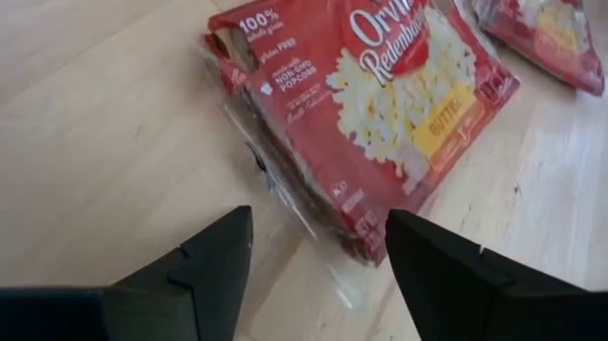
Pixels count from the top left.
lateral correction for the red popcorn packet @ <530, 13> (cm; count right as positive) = +14.9
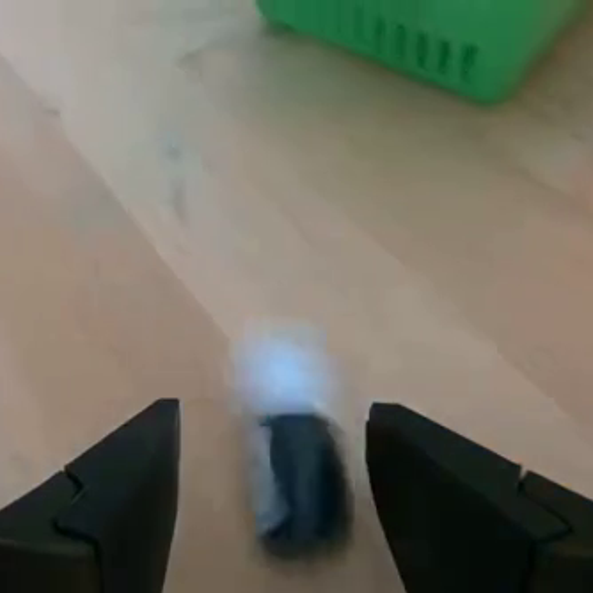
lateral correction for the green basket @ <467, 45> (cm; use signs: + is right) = +5.7
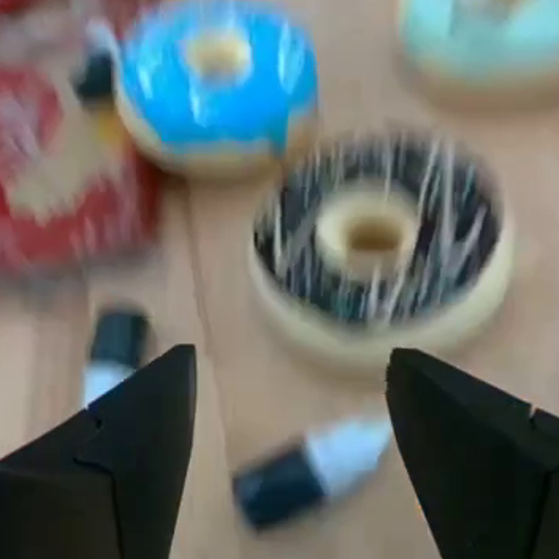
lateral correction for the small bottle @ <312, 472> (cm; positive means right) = +1.0
